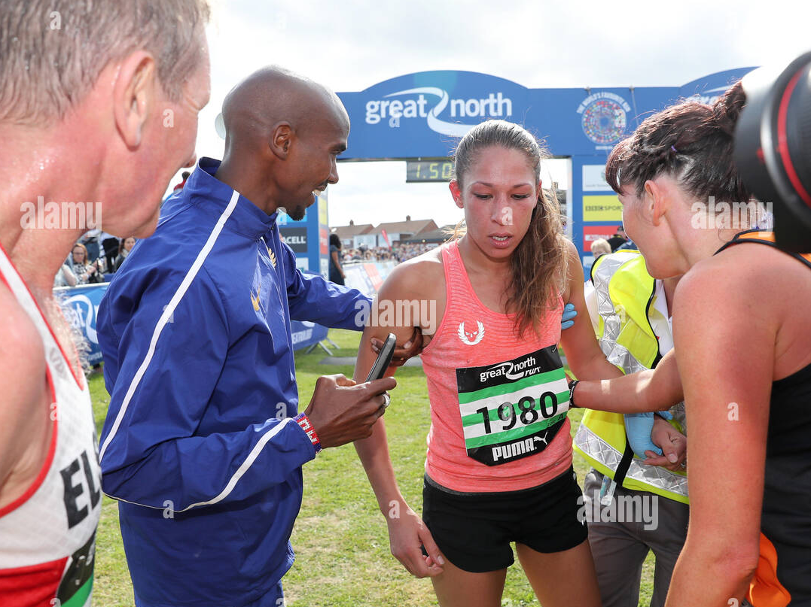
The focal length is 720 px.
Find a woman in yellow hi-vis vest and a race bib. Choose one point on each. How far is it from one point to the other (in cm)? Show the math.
Woman in yellow hi-vis vest: at (603, 443), depth ≈ 167.5 cm
Race bib: at (513, 406), depth ≈ 152.8 cm
Offset across the image ≈ 25.2 cm
Depth offset = 167.5 - 152.8 = 14.7 cm
Straight-line distance = √(offset across the image² + depth offset²) = √(25.2² + 14.7²) = 29.2 cm
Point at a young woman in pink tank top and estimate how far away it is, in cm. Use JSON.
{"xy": [496, 397], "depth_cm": 151.9}
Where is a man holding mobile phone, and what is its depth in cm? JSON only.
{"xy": [226, 373], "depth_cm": 121.1}
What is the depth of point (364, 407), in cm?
123.1
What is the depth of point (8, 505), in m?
0.689
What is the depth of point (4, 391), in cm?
63.2
